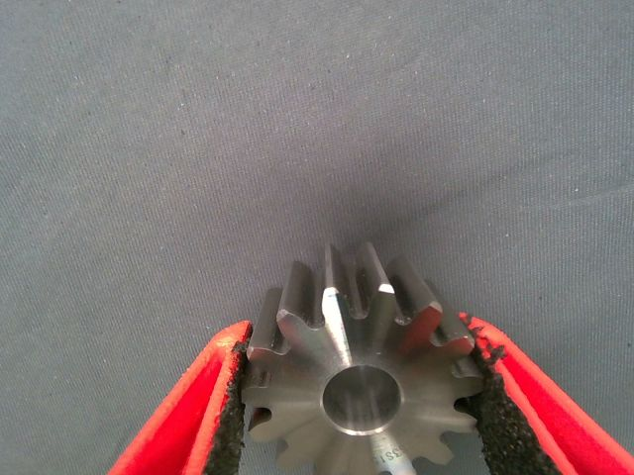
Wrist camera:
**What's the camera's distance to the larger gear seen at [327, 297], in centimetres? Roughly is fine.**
About 7 centimetres

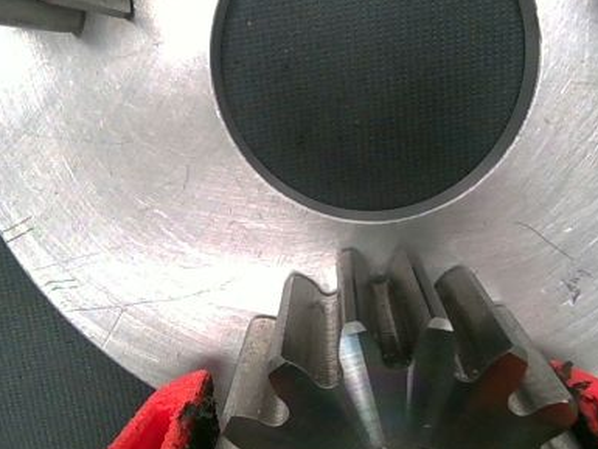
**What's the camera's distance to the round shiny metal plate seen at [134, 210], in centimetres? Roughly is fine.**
About 10 centimetres

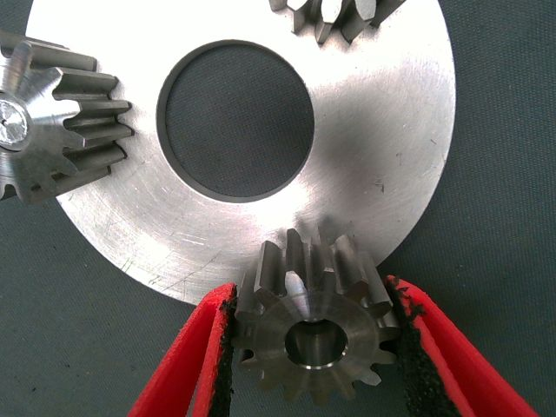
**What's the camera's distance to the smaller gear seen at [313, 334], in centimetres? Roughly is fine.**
About 9 centimetres

